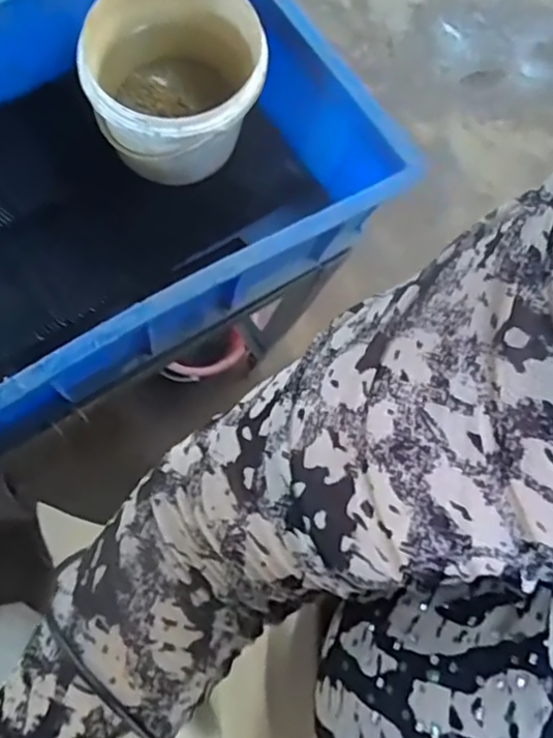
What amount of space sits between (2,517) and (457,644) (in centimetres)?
96.5

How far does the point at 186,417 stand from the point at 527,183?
1.046m

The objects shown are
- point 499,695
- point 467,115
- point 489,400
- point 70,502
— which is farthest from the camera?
point 467,115

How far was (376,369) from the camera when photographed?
7.72 inches

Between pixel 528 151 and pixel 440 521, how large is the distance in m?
1.605

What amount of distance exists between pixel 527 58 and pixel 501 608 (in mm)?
1882

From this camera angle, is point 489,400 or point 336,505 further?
point 336,505

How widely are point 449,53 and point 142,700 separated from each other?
1.646m

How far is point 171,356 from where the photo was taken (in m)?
0.605

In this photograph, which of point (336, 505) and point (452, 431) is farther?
point (336, 505)

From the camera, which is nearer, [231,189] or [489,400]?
[489,400]

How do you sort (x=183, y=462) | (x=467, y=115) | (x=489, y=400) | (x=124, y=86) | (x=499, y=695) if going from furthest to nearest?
(x=467, y=115)
(x=124, y=86)
(x=183, y=462)
(x=499, y=695)
(x=489, y=400)

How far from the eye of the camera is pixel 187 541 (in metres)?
0.244

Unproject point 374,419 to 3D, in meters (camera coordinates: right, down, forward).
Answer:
(0.027, 0.012, 0.193)

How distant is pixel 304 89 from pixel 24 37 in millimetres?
286

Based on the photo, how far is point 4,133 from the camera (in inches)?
22.83

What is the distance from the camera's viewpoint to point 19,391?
42.5 centimetres

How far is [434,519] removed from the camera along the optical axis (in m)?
0.188

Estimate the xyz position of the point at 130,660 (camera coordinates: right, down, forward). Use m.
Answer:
(-0.057, 0.106, 0.250)

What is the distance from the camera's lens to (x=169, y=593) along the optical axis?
250mm

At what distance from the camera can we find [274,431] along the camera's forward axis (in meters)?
0.218

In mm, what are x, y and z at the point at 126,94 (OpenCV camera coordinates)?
(-151, -277, 568)

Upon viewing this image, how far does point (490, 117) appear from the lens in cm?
157.5
